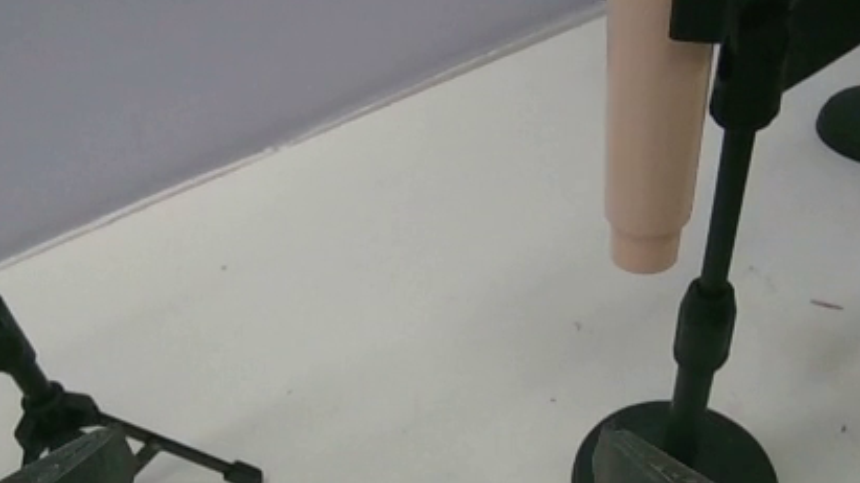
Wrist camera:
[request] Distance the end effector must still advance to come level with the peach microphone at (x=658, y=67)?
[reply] About 5.6 in.
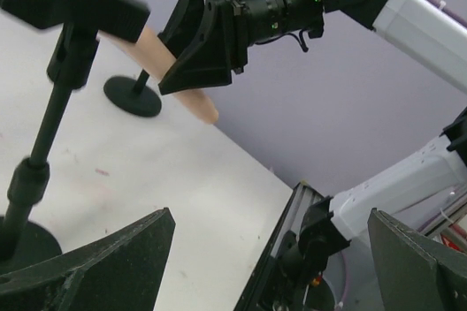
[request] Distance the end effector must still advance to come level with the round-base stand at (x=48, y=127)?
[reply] About 4.3 in.
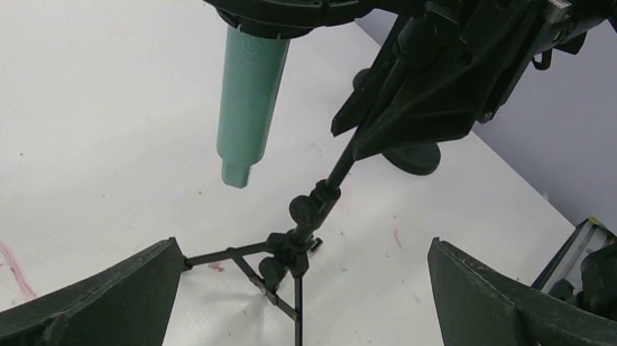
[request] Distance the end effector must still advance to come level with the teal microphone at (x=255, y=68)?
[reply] About 4.6 in.
